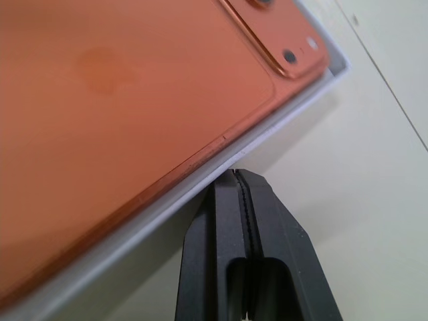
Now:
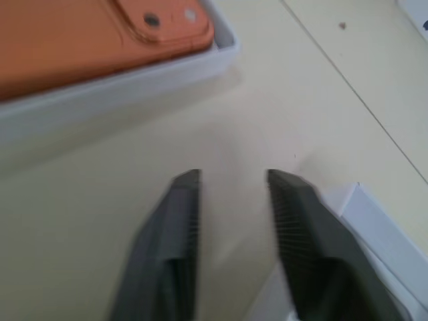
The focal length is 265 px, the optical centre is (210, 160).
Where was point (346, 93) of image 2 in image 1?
out of view
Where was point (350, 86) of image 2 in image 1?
out of view
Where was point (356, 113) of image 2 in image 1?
out of view
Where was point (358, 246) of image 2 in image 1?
on the gripper
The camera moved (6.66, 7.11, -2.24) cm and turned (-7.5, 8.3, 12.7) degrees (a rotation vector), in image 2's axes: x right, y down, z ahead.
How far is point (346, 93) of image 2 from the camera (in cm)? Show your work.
Match in image 1: out of view, so can't triangulate
Depth ≈ 20.3 cm
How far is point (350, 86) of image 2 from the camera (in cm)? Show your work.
Match in image 1: out of view, so can't triangulate
Depth ≈ 21.0 cm
